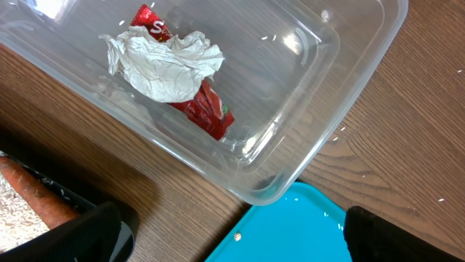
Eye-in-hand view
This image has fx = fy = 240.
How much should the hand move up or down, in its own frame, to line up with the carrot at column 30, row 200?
The up/down offset of the carrot at column 30, row 200 from the tool axis, in the gripper's own frame, is 8.7 cm down.
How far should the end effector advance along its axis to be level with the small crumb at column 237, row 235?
11.9 cm ahead.
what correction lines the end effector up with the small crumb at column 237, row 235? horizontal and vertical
Move the gripper 0.5 cm to the right and 15.2 cm down.
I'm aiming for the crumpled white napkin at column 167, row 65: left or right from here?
My answer: left.
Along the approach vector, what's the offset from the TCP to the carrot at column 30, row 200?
Estimated 10.3 cm.
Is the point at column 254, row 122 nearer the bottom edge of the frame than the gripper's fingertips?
No.
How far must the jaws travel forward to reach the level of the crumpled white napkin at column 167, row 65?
Still 13.3 cm.
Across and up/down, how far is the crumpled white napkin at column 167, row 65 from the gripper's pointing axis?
To center the crumpled white napkin at column 167, row 65 on the tool axis, the gripper moves 5.5 cm to the left and 3.5 cm up.
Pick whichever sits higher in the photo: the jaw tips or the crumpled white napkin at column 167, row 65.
In the photo, the crumpled white napkin at column 167, row 65 appears higher than the jaw tips.
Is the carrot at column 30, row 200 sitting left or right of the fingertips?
Left.
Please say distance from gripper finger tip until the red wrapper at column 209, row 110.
Estimated at 14.5 cm.
